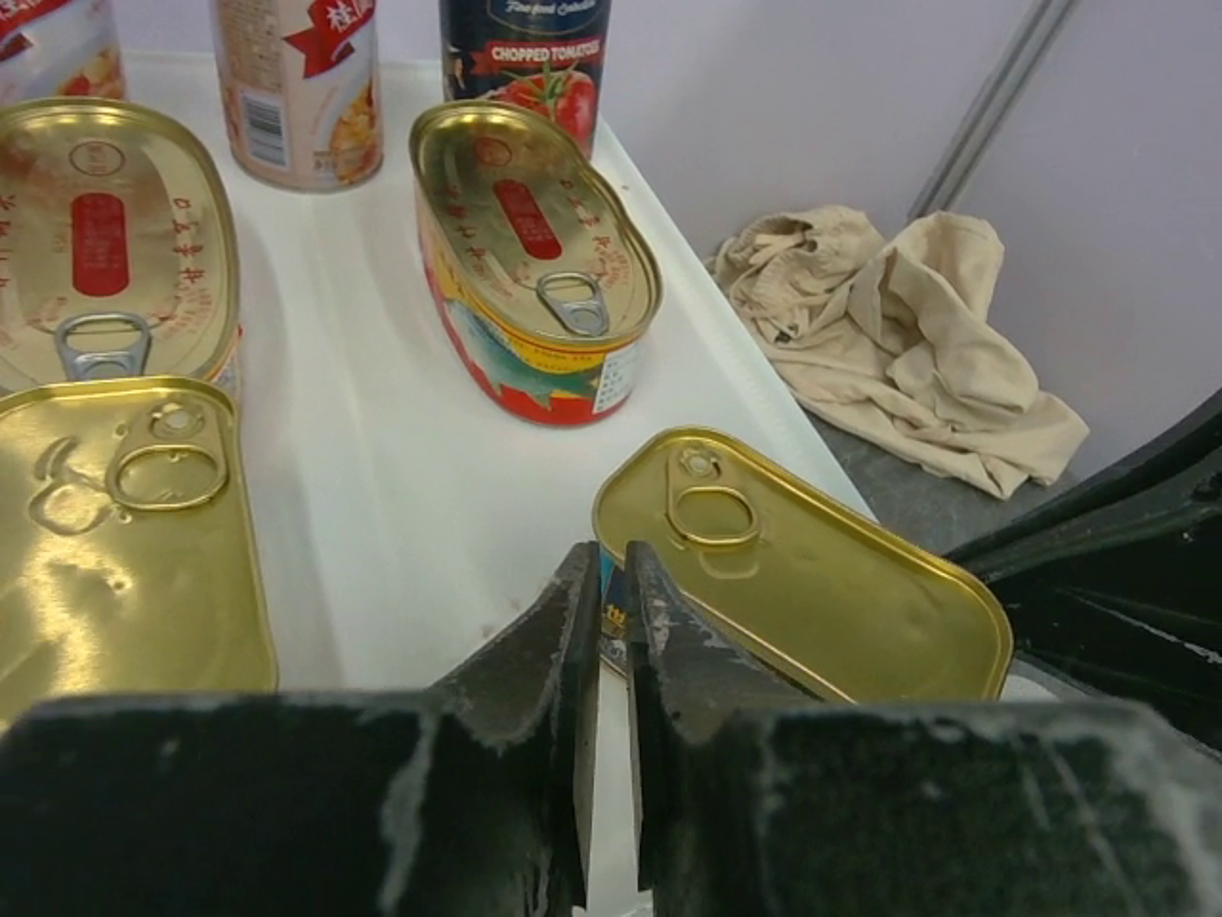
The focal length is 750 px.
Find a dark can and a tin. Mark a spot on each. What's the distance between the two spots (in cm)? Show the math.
Dark can: at (531, 56), depth ≈ 30.2 cm
Tin: at (545, 281), depth ≈ 25.0 cm
Gap in the image plane ≈ 10.5 cm
Depth gap = 30.2 − 25.0 = 5.2 cm
Total distance = √(gap in the image plane² + depth gap²) = √(10.5² + 5.2²) = 11.7 cm
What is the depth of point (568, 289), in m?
0.25
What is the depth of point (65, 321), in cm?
19.4
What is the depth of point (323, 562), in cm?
21.0
